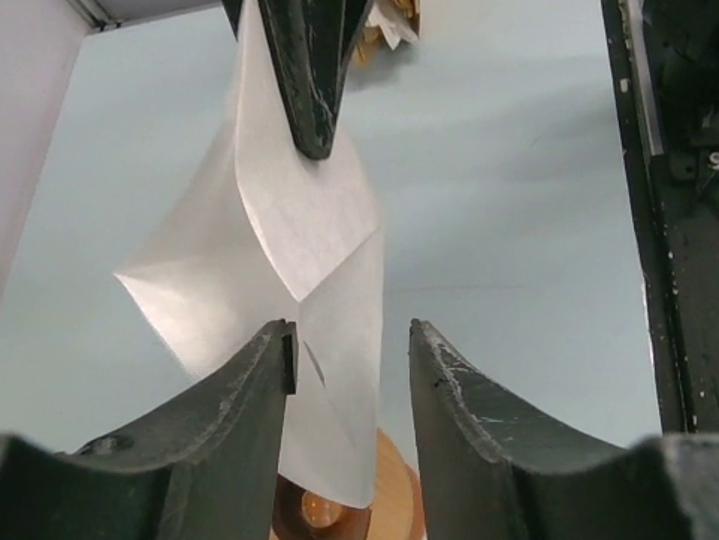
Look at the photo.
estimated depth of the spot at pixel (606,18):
605 mm.
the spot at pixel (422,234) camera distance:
566 mm.
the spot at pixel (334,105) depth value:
160 mm.
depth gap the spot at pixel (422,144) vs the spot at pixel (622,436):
158 mm.
